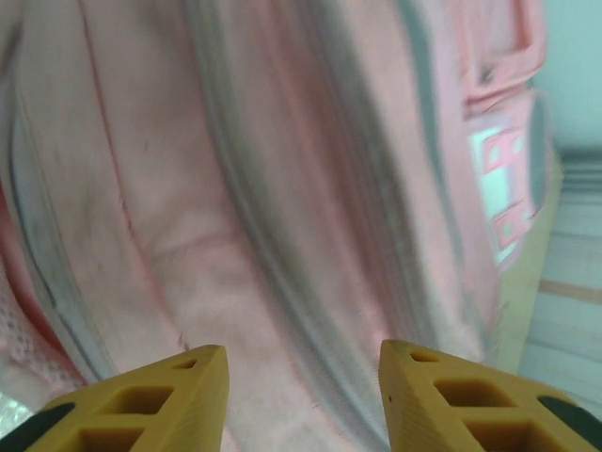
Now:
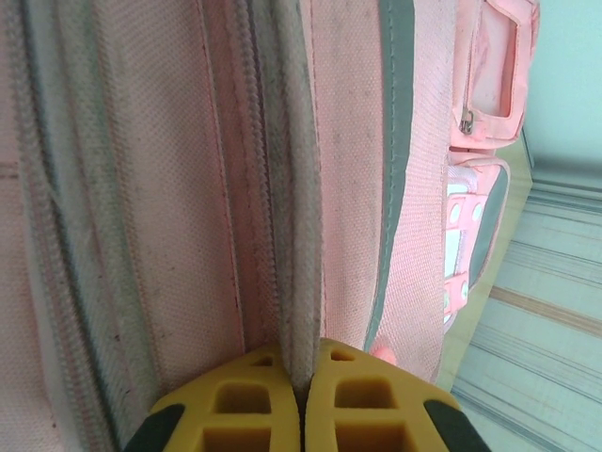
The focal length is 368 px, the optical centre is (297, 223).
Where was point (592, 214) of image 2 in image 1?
out of view
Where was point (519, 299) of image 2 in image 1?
[571, 290]
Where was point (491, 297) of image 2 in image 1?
[540, 291]
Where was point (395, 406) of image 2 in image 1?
on the gripper
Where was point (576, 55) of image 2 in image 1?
[588, 48]
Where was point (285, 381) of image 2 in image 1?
on the gripper
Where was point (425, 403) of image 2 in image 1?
on the gripper
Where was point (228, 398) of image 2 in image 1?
on the gripper
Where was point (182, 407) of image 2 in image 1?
on the gripper
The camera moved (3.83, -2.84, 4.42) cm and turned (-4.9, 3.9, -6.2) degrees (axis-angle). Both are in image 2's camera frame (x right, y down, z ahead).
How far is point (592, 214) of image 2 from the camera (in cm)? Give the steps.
Same point in image 1: out of view, so can't triangulate
Estimated depth ≈ 72.2 cm
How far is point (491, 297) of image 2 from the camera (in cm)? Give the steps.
Same point in image 1: (540, 291)
Lens distortion: small
With the camera's turn undone = (540, 291) rotated by (4.9, -3.9, 6.2) degrees = (496, 280)
Shift in y = 280 - 297 = -17 px
Pixels from centre = 280 - 223 = 57 px
Depth = (focal length × move down - pixels from centre × move ahead) / shift = (368 × (-2.84) - 57 × 4.42) / (-17) = (-1045.12 - 251.94) / (-17) = -1297.06 / (-17) = 76.3 cm
